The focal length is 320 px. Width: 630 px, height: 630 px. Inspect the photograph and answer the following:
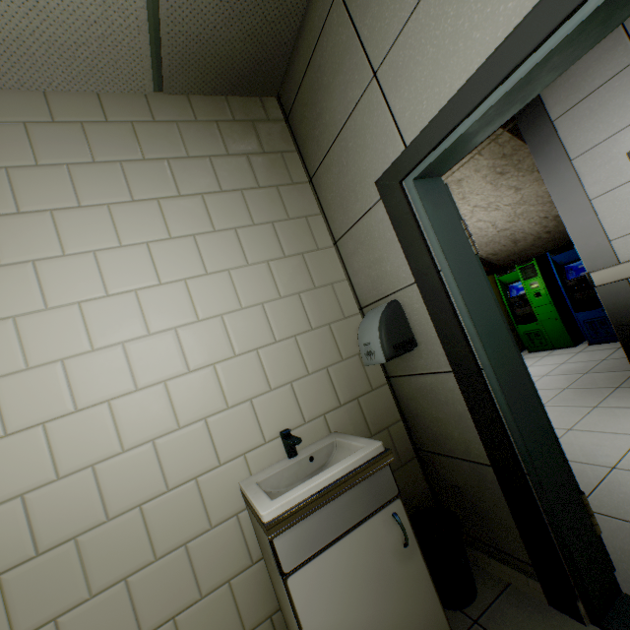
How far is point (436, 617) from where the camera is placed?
137cm

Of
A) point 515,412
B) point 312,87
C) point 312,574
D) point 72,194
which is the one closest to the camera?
point 312,574

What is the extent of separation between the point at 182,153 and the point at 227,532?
2123mm

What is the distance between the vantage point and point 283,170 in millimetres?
2178

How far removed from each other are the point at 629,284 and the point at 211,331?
4227 millimetres

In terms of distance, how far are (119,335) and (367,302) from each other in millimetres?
1412

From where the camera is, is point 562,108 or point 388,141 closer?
point 388,141

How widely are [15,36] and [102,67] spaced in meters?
0.35

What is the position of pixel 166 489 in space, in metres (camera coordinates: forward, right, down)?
(1.49, -0.70, 0.83)

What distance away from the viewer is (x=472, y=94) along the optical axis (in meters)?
1.13

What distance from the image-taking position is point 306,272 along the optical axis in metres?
2.06

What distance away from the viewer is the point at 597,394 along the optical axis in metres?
3.29

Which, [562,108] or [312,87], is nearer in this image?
[312,87]

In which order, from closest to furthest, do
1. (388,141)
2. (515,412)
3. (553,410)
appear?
(515,412) < (388,141) < (553,410)

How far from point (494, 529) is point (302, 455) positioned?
107 centimetres

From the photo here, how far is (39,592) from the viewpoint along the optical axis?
1253 millimetres

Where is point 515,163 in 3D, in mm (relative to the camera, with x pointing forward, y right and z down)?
(4441, 2824, -2130)

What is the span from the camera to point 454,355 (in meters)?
1.53

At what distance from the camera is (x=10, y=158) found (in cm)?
156

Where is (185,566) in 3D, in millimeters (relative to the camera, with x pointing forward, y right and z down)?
(1451, -596, 1159)

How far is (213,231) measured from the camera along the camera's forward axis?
1.88 meters

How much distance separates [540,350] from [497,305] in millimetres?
5119

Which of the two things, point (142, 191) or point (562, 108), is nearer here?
point (142, 191)
